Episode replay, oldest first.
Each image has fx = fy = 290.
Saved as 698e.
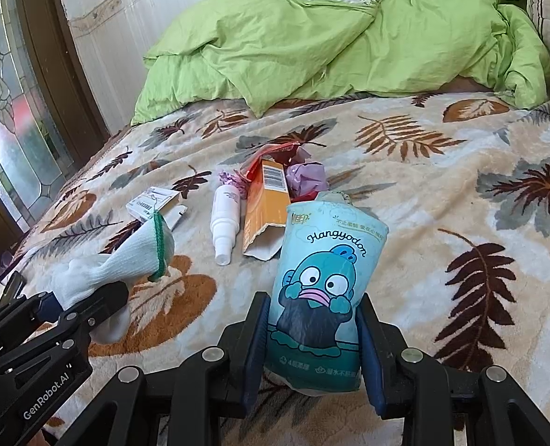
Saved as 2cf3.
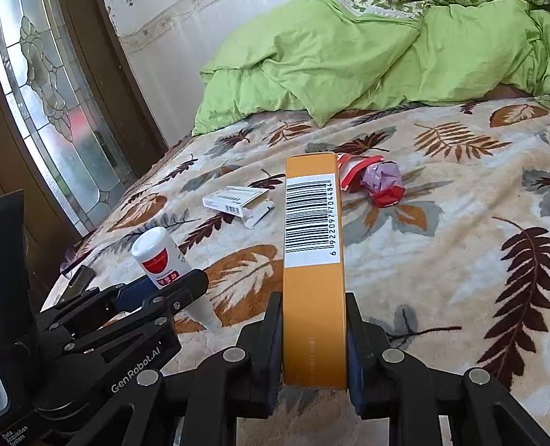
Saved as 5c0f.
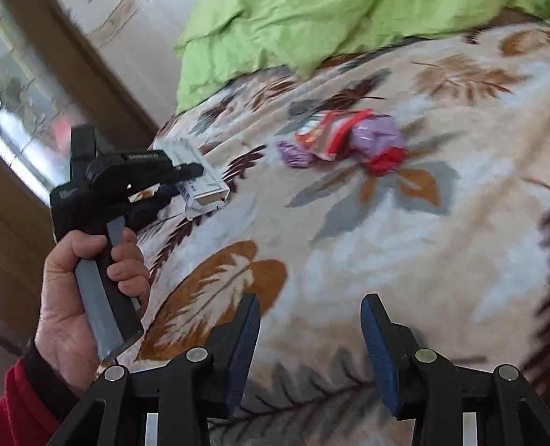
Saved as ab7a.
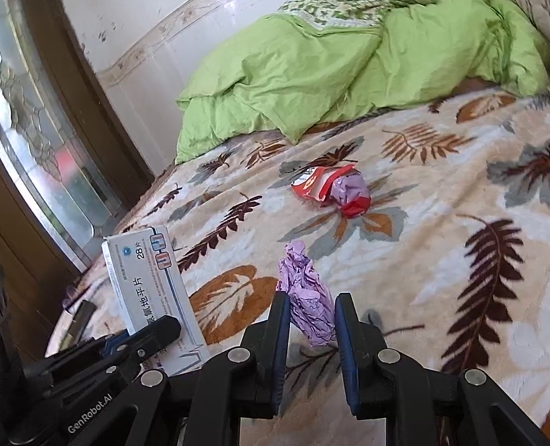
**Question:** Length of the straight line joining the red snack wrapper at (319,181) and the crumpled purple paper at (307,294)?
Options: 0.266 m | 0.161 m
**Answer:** 0.266 m

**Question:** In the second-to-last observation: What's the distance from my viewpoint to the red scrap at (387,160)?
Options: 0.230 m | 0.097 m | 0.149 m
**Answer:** 0.230 m

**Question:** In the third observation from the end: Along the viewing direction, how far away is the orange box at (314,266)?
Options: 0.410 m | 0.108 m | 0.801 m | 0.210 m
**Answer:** 0.108 m

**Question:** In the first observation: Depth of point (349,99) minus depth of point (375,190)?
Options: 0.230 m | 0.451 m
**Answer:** 0.230 m

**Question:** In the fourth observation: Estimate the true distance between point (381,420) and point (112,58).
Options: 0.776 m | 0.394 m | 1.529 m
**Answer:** 1.529 m

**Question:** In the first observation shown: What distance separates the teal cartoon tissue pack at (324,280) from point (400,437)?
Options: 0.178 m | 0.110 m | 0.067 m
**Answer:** 0.110 m

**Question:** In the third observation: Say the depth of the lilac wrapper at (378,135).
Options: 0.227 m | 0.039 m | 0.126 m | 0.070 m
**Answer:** 0.227 m

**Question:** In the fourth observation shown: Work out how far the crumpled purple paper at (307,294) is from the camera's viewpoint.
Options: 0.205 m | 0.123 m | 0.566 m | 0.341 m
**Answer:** 0.123 m

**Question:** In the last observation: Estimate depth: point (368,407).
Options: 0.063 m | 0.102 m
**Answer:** 0.063 m

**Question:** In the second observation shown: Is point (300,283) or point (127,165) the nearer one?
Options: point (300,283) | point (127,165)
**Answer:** point (300,283)

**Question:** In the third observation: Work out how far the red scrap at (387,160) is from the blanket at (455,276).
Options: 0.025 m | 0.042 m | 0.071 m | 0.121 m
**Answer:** 0.121 m

